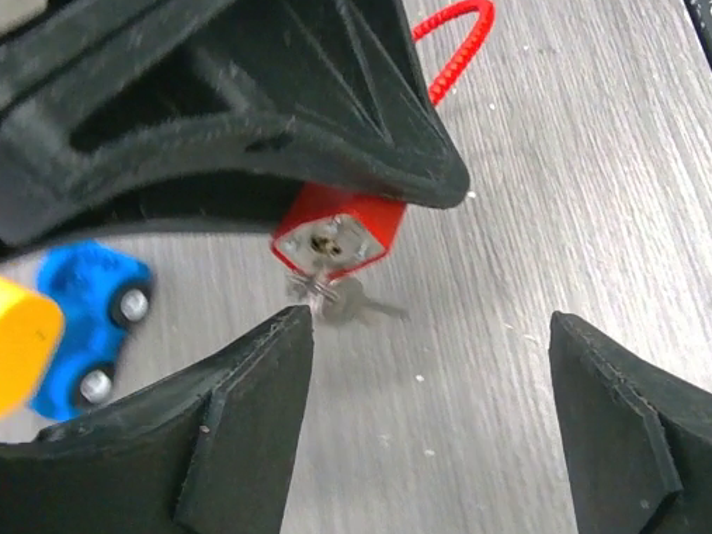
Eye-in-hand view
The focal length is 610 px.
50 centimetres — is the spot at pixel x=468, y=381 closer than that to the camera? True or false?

True

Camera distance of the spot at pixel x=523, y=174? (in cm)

29.6

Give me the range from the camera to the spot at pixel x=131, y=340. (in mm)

370

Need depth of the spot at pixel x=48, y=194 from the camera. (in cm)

7.6

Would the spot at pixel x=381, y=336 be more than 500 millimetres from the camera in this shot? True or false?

False

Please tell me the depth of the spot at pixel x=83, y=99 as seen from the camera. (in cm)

7.6

